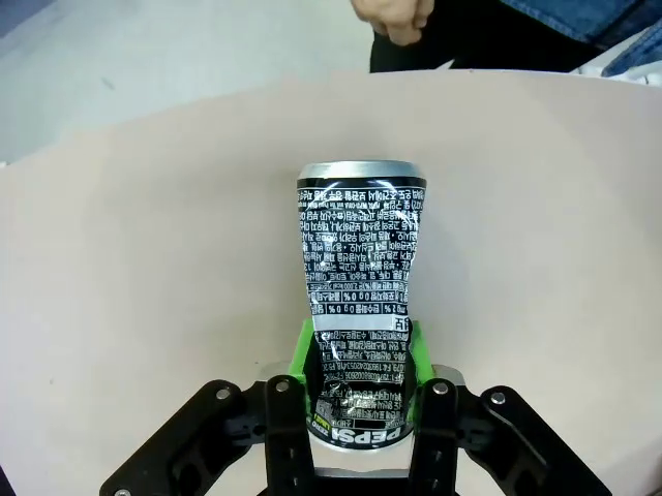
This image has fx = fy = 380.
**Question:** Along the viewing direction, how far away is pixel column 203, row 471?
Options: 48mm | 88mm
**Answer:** 88mm

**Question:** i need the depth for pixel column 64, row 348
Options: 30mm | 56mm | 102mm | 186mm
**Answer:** 186mm

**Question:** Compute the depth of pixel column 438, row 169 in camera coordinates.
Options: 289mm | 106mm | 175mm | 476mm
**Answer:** 175mm

